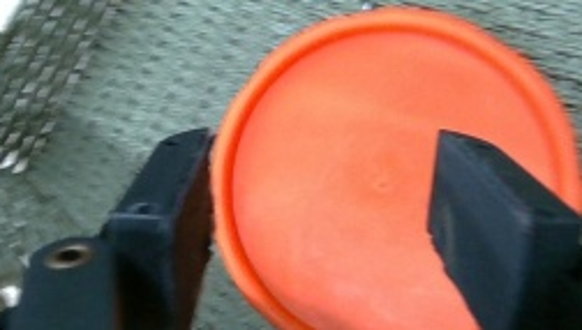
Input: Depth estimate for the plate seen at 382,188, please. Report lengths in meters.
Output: The depth of the plate seen at 382,188 is 0.219 meters.
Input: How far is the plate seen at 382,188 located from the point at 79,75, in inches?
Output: Taking depth into account, the plate seen at 382,188 and the point at 79,75 are 9.5 inches apart.
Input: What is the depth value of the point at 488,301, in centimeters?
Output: In camera coordinates, the point at 488,301 has a depth of 8.1 centimeters.
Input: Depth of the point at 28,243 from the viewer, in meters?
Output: The camera sees the point at 28,243 at a depth of 0.249 meters.
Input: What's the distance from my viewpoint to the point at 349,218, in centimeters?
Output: The distance between the lens and the point at 349,218 is 22.0 centimeters.
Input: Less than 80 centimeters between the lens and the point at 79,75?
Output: Yes.
